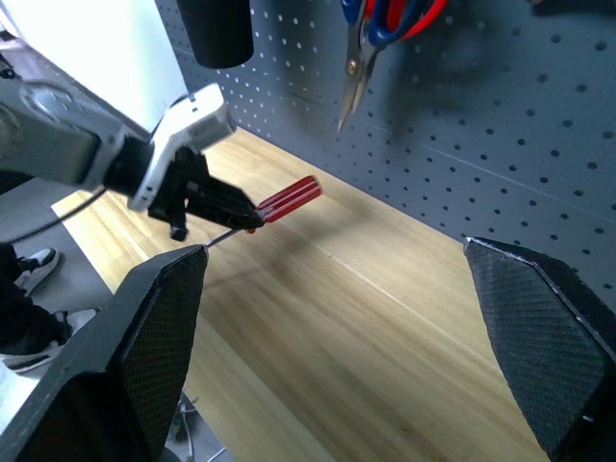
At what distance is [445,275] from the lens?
0.38 meters

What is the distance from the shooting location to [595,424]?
0.199ft

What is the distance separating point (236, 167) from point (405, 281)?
30.4 centimetres

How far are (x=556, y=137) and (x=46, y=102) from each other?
374mm

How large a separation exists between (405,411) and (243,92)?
0.50 m

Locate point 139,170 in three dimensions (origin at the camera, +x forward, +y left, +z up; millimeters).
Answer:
(307, 130, 47)

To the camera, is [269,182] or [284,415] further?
[269,182]

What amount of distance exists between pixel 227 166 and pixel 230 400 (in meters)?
0.34

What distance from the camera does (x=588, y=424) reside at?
0.202 feet

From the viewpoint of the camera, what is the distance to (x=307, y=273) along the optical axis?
0.41 m

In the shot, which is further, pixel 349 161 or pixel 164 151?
pixel 349 161

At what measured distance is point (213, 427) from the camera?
0.32m

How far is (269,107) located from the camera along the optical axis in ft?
1.85

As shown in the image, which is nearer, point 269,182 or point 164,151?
point 164,151

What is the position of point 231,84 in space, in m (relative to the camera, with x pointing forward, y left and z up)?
(0.606, 0.110, 0.230)

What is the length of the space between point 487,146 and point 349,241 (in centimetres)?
17.2

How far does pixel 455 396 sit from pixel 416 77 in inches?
10.83

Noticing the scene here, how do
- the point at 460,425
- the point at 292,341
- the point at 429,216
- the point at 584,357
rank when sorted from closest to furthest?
the point at 584,357
the point at 460,425
the point at 292,341
the point at 429,216

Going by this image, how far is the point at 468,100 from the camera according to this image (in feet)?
1.05

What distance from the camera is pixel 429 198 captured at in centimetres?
43.4

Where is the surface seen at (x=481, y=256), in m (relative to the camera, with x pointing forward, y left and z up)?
(0.096, -0.046, -0.007)

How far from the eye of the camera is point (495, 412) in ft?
0.96

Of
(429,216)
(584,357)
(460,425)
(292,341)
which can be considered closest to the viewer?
(584,357)
